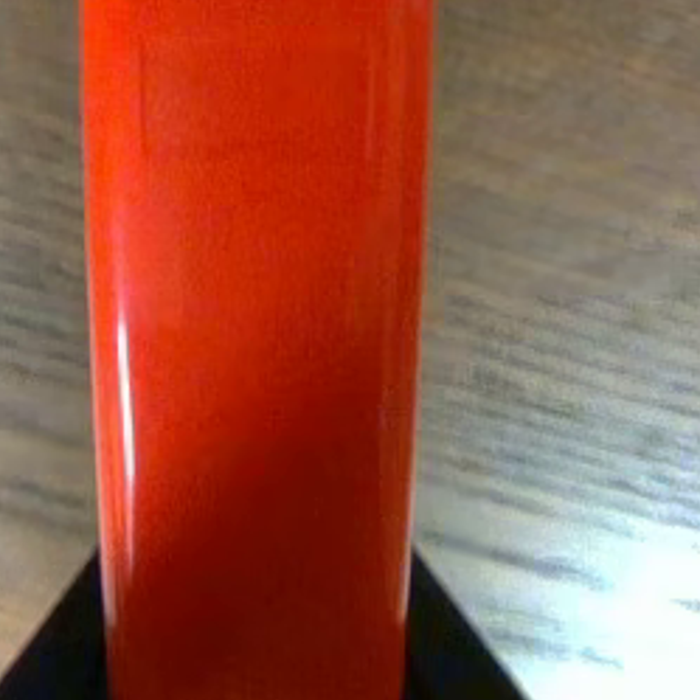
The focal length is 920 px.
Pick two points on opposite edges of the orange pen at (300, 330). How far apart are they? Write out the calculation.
Real span ≈ 2.1 cm
Edge pixels: (94, 330), (417, 330)
Span in pixels = 417 − 94 = 323 px
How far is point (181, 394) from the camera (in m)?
0.058
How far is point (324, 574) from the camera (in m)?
0.061
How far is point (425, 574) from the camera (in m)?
0.083
